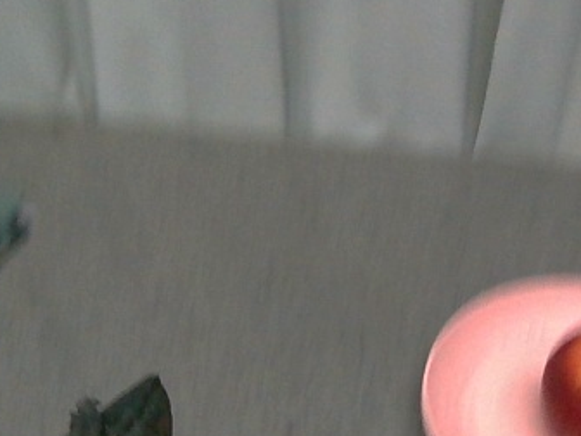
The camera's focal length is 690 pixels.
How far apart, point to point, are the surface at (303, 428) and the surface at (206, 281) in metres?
About 0.165 m, straight-line.

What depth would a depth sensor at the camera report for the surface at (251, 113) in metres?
Estimated at 0.741 m.

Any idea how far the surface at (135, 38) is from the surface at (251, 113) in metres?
Just about 0.131 m.

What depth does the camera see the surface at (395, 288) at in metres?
0.526 m from the camera.

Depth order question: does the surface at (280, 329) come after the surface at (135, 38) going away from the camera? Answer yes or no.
no

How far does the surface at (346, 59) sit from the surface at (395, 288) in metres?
roughly 0.264 m

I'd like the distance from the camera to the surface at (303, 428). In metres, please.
Roughly 0.417 m.

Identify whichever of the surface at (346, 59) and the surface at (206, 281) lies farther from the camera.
The surface at (346, 59), it's more distant.

